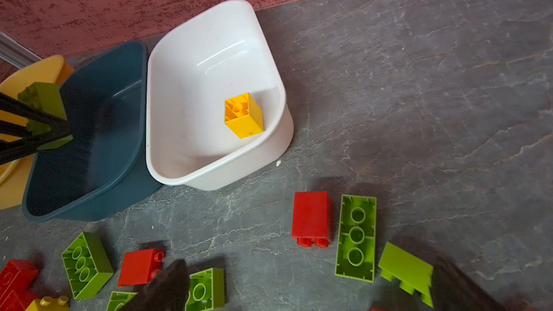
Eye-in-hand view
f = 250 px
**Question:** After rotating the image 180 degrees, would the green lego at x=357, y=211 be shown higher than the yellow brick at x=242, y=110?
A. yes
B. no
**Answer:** A

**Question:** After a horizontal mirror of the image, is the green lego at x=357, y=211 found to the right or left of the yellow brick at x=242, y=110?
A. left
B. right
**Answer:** A

